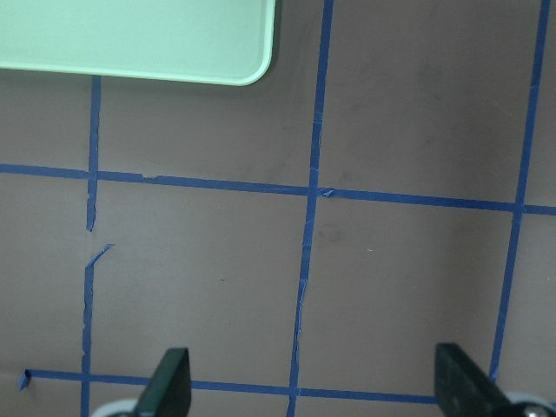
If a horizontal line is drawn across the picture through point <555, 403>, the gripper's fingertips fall above it.
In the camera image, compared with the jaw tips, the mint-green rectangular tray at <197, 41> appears higher.
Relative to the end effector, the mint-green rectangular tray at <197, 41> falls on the left.
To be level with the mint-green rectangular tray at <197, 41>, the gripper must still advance 28.7 centimeters.
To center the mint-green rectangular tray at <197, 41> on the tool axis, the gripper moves 10.1 centimeters to the left and 20.7 centimeters up.
